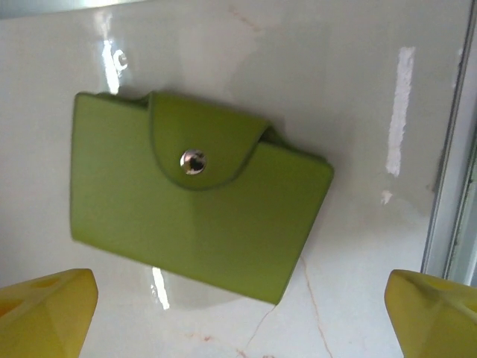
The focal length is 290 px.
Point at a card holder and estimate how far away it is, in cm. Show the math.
Pixel: (187, 216)
Endpoints: (71, 148), (311, 225)
Span in the image = √((311 - 71)² + (225 - 148)²) = 252 px
Real span ≈ 10.6 cm
Distance = focal length · real span / span in the image = 290 · 10.6 / 252 = 12.2 cm
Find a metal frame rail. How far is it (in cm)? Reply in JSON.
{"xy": [447, 187], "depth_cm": 12.2}
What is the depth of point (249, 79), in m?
0.118
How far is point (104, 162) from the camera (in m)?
0.122
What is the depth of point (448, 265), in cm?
13.3
